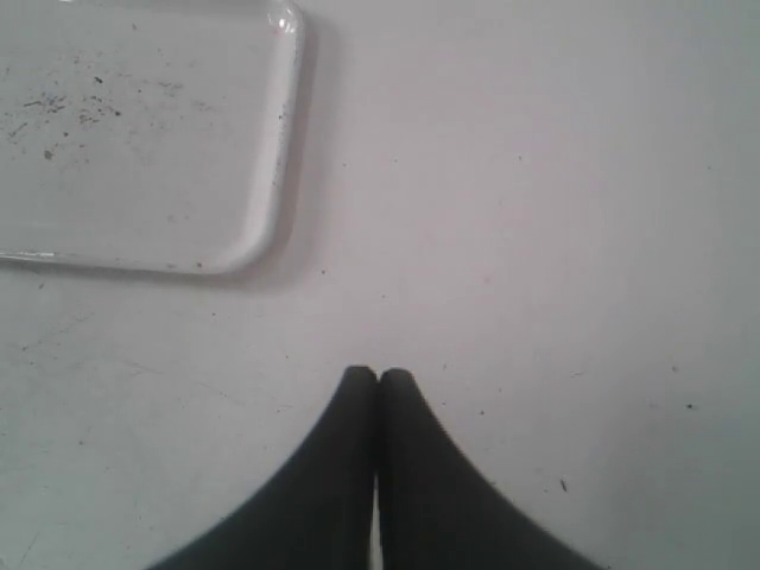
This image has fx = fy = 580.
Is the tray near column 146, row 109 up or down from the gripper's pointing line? Up.
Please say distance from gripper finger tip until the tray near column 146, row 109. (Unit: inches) 11.0 inches.
